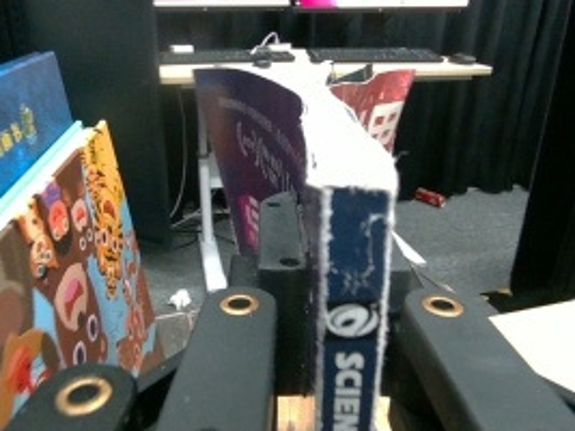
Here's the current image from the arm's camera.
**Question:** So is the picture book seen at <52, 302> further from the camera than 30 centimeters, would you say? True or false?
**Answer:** false

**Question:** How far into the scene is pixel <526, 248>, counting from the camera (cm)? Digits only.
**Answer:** 143.9

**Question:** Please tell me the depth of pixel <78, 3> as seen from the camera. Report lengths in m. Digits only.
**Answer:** 1.397

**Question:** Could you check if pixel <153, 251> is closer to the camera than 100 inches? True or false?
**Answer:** true

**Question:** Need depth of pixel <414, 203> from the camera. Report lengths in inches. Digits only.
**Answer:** 91.3

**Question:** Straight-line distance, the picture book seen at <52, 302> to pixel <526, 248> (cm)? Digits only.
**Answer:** 151.1

